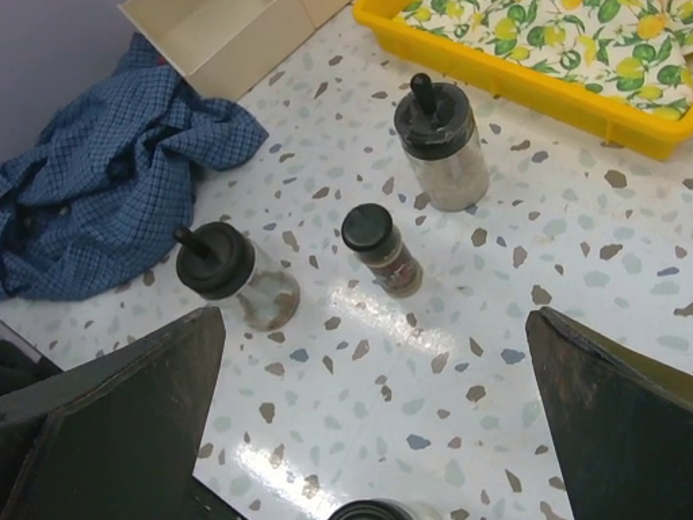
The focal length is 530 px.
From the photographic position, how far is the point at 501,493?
388 mm

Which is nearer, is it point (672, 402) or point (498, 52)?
point (672, 402)

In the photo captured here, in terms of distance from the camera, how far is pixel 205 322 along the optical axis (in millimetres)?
137

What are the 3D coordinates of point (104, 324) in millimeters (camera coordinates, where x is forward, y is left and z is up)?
(599, 265, -71)

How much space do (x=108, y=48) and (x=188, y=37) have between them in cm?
12.7

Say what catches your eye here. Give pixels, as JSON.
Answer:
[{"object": "table", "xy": [611, 328]}]

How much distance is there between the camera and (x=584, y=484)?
0.350ft

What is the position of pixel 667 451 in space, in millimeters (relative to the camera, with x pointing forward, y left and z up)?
(74, -46, -28)

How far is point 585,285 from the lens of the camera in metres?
0.428

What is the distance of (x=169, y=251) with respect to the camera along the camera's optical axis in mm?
608

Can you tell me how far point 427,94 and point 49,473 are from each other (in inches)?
14.58

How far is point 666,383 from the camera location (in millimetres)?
84

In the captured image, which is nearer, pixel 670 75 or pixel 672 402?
pixel 672 402

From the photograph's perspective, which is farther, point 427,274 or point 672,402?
point 427,274

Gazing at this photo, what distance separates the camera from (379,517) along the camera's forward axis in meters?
0.309

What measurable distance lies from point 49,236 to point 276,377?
33.4 cm

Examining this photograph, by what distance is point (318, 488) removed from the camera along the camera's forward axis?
0.439 metres

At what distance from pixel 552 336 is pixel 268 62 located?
61.7cm
